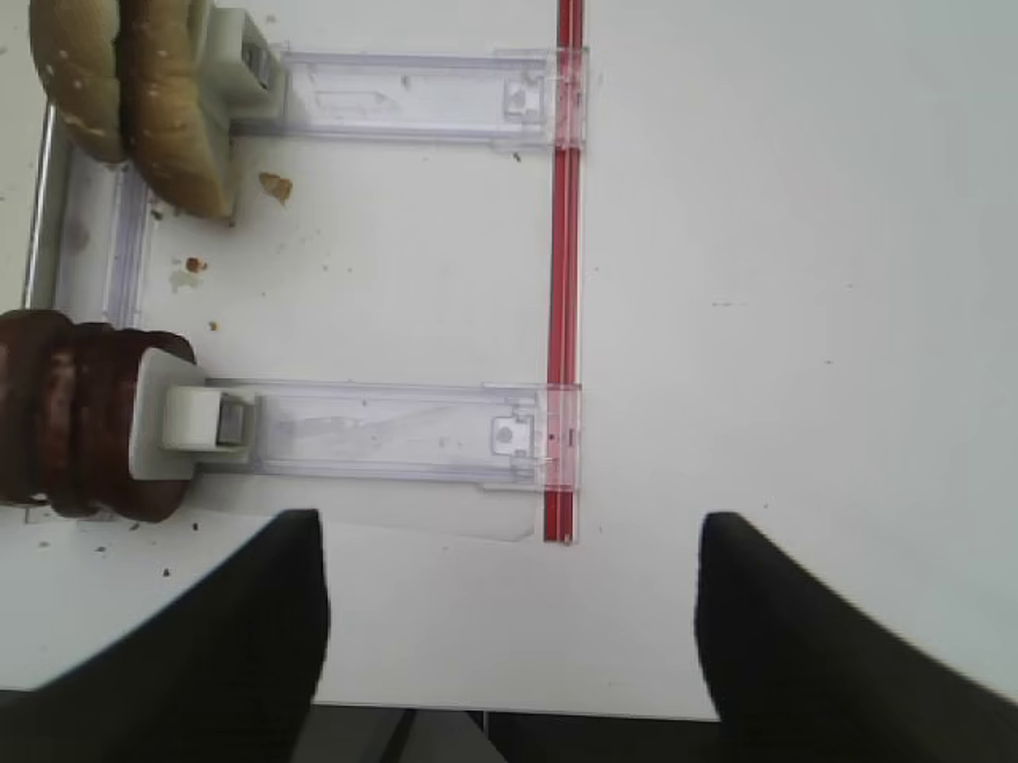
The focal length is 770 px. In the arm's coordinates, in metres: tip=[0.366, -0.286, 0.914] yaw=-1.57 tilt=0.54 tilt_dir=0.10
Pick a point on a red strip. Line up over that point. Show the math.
Red strip: at (560, 507)
Going straight down, the gripper lands at: (536, 521)
Gap right in the picture ≈ 0.008 m
Gap up in the picture ≈ 0.005 m
Picture right, in the arm's axes = (cos(yaw), sin(yaw)) = (cos(-1.57), sin(-1.57)) = (0.001, -1.000)
Picture up, in the arm's axes = (-sin(yaw), cos(yaw)) = (1.000, 0.001)
Move = gap right · picture right + gap up · picture up = 0.008 · (0.001, -1.000) + 0.005 · (1.000, 0.001) = (0.005, -0.008) m
Target = tip + move = (0.366, -0.286) + (0.005, -0.008) = (0.371, -0.294) m
Length of the move = √(0.005² + (-0.008)²) = 0.009 m
Already lined up (within 0.02 m)? 0.009 < 0.02, so yes
